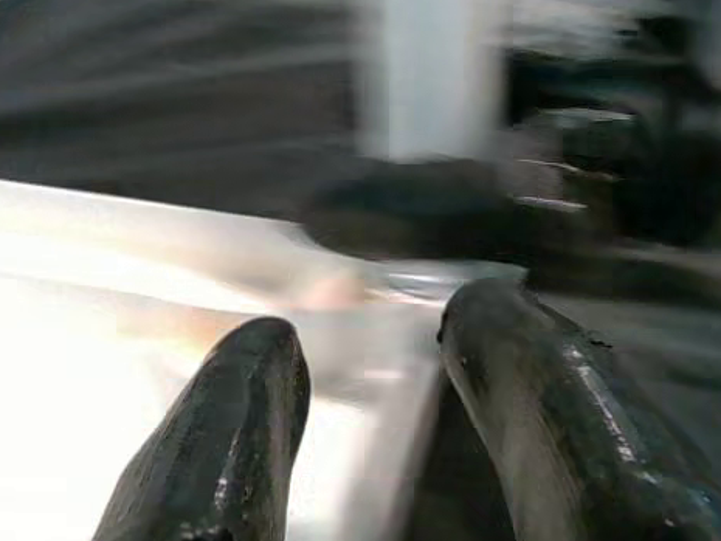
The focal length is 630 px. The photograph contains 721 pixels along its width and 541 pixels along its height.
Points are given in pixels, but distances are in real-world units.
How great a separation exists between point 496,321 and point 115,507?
0.051m

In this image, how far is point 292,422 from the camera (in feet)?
0.280

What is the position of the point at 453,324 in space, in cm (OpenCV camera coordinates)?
(1.4, 0.8, 9.7)

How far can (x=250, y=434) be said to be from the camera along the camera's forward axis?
0.218ft

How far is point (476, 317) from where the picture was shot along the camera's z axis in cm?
9.0

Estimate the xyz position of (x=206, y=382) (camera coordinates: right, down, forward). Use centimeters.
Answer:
(-1.8, 1.3, 7.4)

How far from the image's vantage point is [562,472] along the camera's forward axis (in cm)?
6.5

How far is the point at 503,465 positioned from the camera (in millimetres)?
82

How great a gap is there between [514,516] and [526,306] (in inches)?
1.04

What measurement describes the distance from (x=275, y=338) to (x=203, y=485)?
1.13 inches

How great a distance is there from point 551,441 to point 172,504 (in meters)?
0.038

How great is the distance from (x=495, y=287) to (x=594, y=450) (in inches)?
1.40

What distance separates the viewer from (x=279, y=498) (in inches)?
2.95

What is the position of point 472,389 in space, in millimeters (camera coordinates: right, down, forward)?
(16, 17, 91)

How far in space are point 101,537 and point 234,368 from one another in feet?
0.077

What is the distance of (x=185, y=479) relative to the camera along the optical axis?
0.198 feet

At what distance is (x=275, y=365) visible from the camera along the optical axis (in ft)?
0.262

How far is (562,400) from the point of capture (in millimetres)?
67
